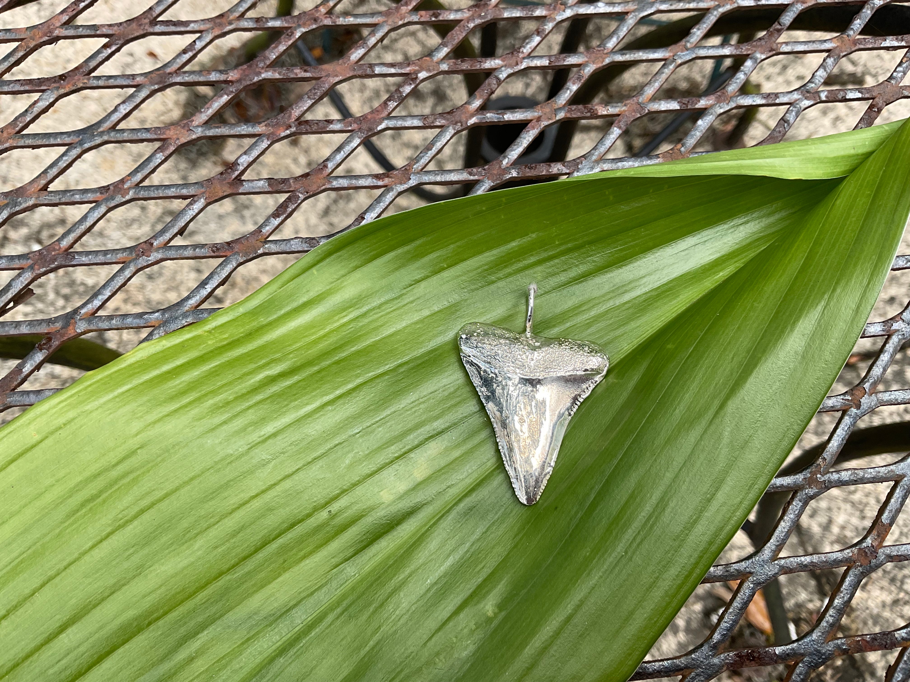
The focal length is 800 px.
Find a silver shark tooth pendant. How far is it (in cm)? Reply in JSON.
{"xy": [529, 393], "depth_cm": 19.8}
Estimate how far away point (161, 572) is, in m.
0.17
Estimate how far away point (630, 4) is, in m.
0.25
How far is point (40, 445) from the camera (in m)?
0.18
